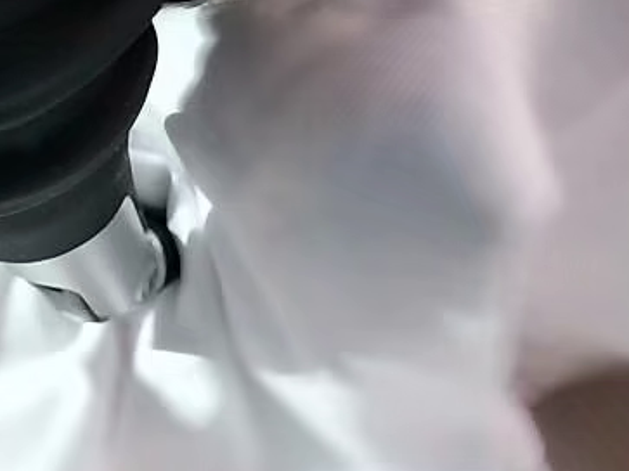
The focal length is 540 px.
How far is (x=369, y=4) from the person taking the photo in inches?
4.38

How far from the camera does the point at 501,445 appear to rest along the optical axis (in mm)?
119

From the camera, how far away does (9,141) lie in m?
0.06

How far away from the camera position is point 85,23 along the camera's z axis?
5.2cm

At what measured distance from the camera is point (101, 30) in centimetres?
5.5
